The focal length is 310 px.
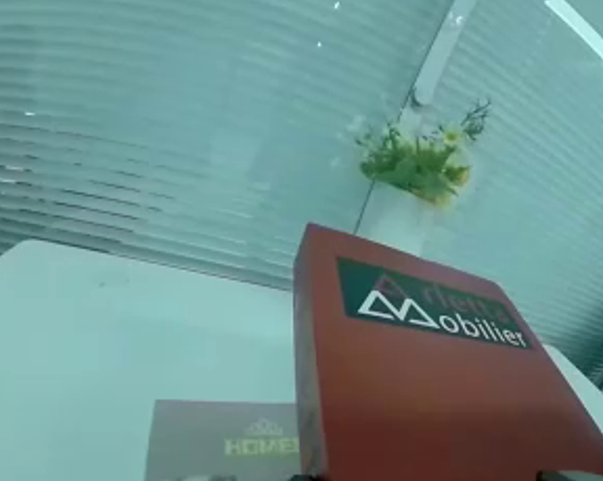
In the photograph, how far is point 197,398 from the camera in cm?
30.7

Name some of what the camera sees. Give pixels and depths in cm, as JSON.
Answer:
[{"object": "grey book", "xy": [218, 448], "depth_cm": 21.2}, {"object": "red book", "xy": [428, 427], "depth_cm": 8.1}]

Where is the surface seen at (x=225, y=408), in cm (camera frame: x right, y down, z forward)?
(-7.2, 13.6, 25.1)

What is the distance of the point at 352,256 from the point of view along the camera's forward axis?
0.462 feet

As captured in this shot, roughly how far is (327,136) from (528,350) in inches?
17.99

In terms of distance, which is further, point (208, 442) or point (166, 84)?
point (166, 84)

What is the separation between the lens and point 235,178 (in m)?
0.530

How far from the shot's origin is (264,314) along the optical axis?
0.477 metres

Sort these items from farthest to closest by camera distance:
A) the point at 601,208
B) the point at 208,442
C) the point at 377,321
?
the point at 601,208 > the point at 208,442 > the point at 377,321

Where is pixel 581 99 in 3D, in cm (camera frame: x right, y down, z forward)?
(50.7, -32.5, 46.4)

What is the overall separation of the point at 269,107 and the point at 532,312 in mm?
724

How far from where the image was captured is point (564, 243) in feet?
1.857

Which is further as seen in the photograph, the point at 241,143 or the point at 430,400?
the point at 241,143

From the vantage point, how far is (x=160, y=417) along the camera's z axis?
0.231 meters

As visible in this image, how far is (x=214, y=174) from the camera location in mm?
527

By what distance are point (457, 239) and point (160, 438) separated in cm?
56.4

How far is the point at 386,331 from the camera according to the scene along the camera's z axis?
0.358 feet

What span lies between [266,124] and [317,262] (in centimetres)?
42.0
